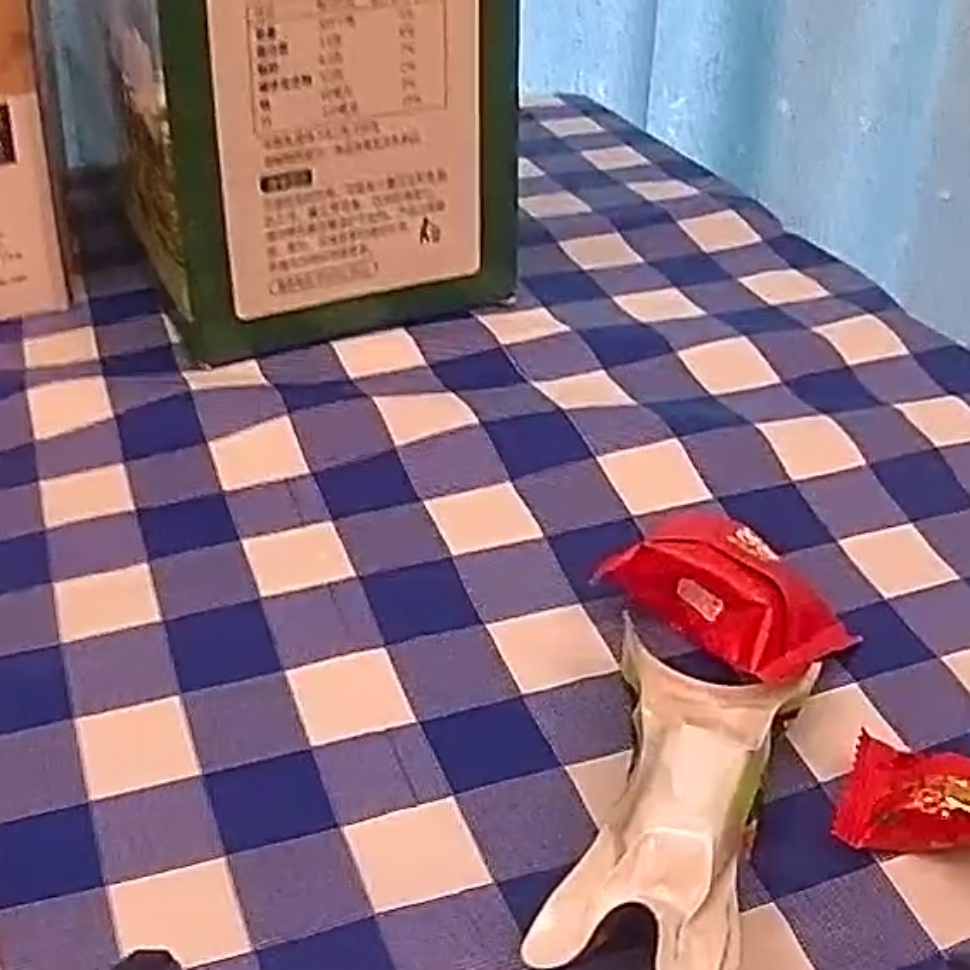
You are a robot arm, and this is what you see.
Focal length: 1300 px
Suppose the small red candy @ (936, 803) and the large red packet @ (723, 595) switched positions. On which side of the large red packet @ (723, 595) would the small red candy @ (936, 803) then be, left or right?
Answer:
left
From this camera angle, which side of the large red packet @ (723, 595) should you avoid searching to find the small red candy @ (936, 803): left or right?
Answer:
left
